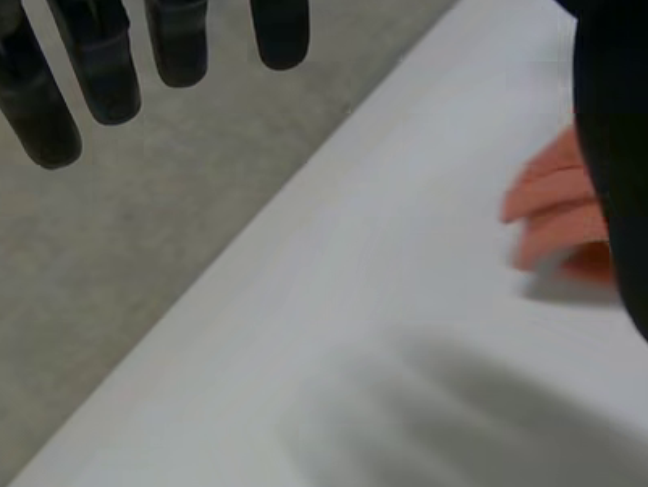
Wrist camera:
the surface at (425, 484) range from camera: 0.240 m
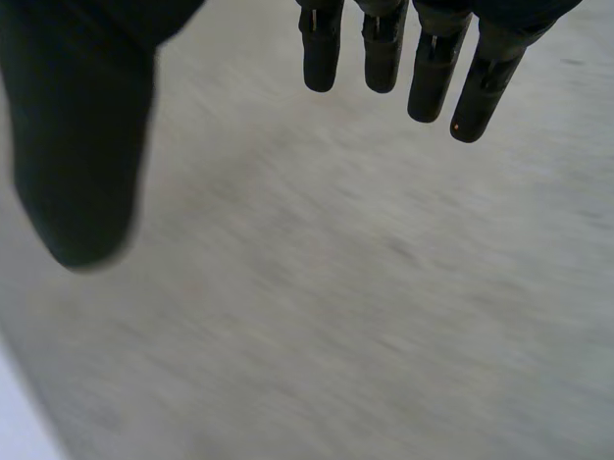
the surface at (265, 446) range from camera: 0.538 m
